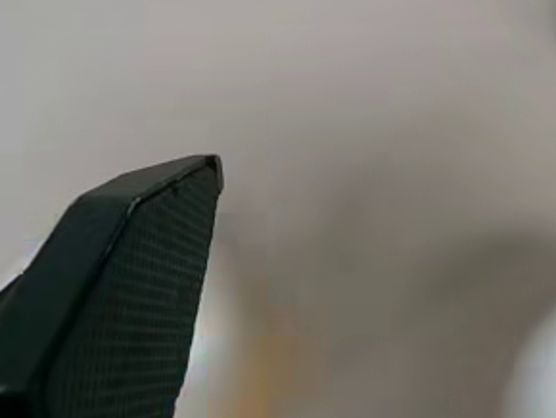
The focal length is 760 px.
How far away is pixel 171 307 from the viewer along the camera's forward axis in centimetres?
9.0

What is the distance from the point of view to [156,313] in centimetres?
8.5

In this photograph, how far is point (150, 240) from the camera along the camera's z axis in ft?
0.269

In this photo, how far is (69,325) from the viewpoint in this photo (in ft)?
0.218

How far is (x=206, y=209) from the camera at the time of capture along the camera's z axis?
10.2 cm

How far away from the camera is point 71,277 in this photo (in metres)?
0.070

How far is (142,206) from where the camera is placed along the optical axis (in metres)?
0.081

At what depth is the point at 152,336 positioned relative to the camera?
0.083 meters
